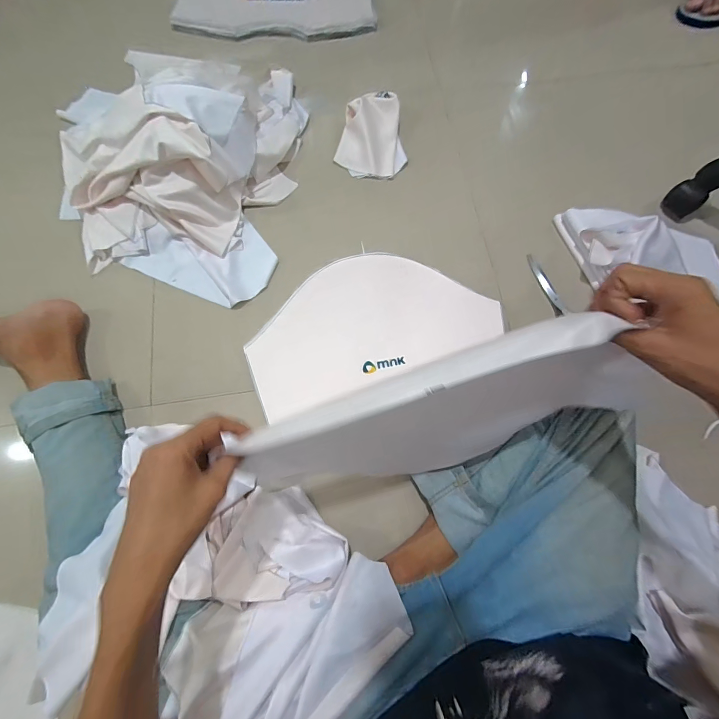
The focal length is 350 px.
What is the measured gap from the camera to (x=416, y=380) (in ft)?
1.325

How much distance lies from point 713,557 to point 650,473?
4.56 inches

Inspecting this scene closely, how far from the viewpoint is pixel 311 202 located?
0.678 m

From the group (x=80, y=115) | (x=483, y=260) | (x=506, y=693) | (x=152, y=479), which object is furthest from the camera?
(x=80, y=115)

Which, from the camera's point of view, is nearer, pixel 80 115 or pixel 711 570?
pixel 711 570

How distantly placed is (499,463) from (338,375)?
0.264m

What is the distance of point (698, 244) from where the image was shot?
0.590m

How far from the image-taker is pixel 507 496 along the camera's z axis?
0.446m

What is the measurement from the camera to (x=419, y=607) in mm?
388

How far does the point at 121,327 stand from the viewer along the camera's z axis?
23.22 inches

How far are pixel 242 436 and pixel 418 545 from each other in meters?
0.283

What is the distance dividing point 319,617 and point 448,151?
2.621 feet

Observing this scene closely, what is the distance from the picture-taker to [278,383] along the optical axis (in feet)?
1.803

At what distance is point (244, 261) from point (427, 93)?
0.543 m

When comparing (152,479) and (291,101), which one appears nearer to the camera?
(152,479)

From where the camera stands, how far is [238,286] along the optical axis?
609 mm

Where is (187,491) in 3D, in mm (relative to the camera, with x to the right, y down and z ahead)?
(-129, 99, 264)

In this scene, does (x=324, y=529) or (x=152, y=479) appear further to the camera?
(x=324, y=529)

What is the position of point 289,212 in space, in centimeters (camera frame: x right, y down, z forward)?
(-13.4, -28.1, 67.0)

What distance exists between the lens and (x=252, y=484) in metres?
0.505

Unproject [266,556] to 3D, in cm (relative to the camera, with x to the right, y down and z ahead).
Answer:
(-11.5, 24.4, 43.6)

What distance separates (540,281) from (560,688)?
55.2 centimetres

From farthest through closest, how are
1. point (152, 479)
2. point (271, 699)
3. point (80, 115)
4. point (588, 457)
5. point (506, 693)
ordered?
point (80, 115)
point (588, 457)
point (271, 699)
point (506, 693)
point (152, 479)
